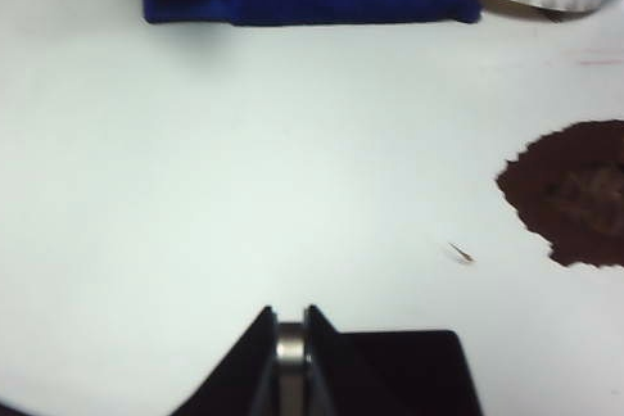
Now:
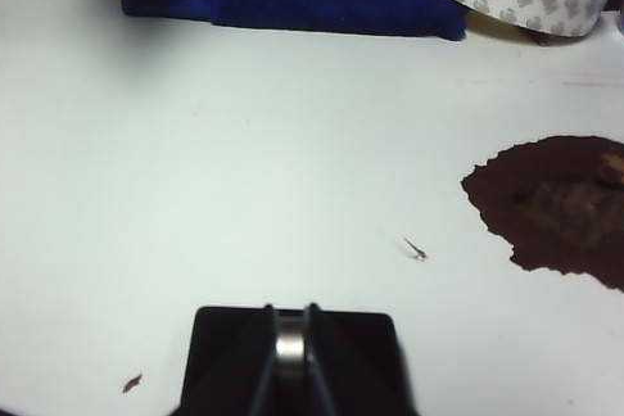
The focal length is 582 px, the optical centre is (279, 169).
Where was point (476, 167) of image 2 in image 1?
[509, 163]
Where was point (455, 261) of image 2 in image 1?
[497, 262]
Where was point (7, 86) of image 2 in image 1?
[47, 110]
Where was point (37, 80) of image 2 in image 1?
[76, 101]
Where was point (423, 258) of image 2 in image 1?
[469, 262]
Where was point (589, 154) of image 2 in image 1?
[611, 139]
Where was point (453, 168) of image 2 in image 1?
[485, 166]
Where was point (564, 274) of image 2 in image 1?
[598, 267]
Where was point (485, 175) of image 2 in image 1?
[517, 170]
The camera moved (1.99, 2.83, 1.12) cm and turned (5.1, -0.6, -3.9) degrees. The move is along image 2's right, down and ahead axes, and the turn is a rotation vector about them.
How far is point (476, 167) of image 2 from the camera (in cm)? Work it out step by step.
Match in image 1: (509, 163)
Lens distortion: small
Without the rotation = (509, 163) rotated by (-5.1, 0.6, 3.9) degrees = (515, 231)
Disparity in y = 231 − 167 = 64 px
Pixels from centre = 231 − 169 = 62 px
Depth = (focal length × move down − pixels from centre × move ahead) ÷ disparity = (582 × 2.83 − 62 × 1.12) ÷ 64 = (1647.06 − 69.44) ÷ 64 = 1577.62 ÷ 64 = 24.7 cm
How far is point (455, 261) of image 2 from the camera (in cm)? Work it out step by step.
Match in image 1: (497, 262)
Lens distortion: small
Without the rotation = (497, 262) rotated by (-5.1, 0.6, 3.9) degrees = (500, 332)
Disparity in y = 332 − 261 = 71 px
Pixels from centre = 332 − 169 = 163 px
Depth = (focal length × move down − pixels from centre × move ahead) ÷ disparity = (582 × 2.83 − 163 × 1.12) ÷ 71 = (1647.06 − 182.56) ÷ 71 = 1464.5 ÷ 71 = 20.6 cm
